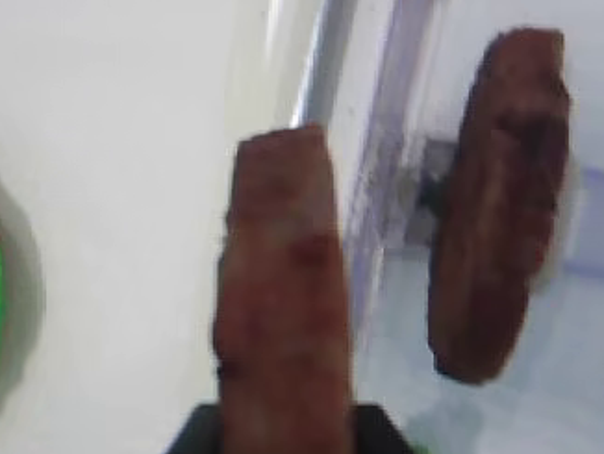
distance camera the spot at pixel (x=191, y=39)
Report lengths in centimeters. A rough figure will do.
Roughly 28 cm
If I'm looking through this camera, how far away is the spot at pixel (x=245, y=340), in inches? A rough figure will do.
Roughly 4 in
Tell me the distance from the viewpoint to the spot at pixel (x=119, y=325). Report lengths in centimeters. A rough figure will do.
Roughly 29 cm
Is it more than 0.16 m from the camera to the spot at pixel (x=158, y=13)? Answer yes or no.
Yes
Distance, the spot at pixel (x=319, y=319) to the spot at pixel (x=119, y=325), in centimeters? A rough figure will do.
Roughly 20 cm
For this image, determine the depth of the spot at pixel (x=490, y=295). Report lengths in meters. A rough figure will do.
Roughly 0.19 m
